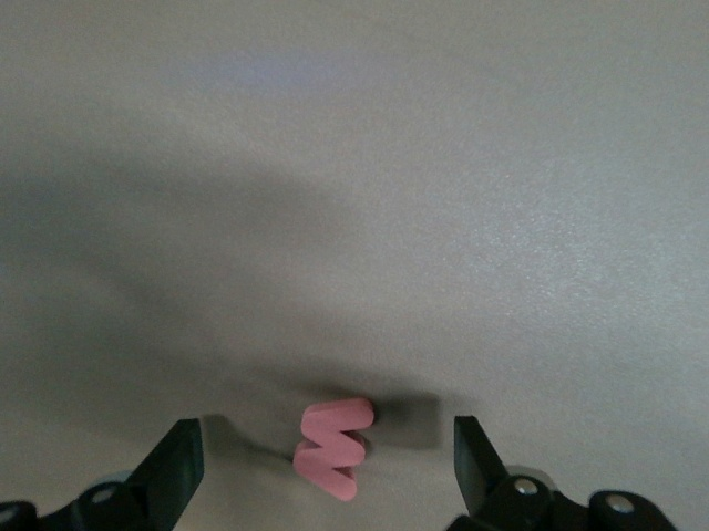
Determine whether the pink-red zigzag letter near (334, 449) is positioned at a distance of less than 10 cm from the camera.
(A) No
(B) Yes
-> A
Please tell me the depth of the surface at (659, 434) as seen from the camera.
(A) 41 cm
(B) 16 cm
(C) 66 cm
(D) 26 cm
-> B
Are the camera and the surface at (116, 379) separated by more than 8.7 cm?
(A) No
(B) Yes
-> B
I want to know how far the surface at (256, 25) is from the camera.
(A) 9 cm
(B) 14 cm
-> B
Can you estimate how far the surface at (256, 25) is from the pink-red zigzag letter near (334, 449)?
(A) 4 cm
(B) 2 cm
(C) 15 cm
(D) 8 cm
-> C
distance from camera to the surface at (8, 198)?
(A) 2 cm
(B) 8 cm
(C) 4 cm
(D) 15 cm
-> D
